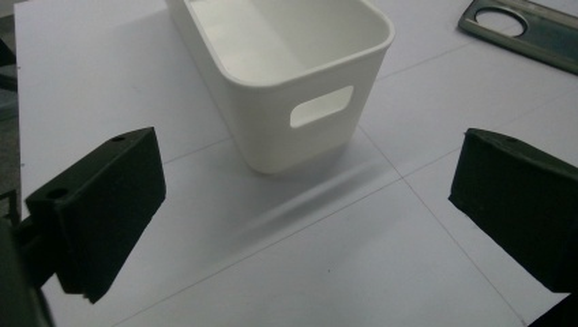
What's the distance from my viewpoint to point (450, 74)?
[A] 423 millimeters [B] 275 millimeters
[B] 275 millimeters
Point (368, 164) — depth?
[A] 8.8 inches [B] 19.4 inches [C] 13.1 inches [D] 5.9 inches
[A] 8.8 inches
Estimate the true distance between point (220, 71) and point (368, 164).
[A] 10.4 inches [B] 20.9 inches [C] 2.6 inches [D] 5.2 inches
[D] 5.2 inches
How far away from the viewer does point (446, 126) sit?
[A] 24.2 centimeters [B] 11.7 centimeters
[A] 24.2 centimeters
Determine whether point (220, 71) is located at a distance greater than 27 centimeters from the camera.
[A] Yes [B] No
[B] No
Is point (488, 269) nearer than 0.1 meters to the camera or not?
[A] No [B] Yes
[A] No
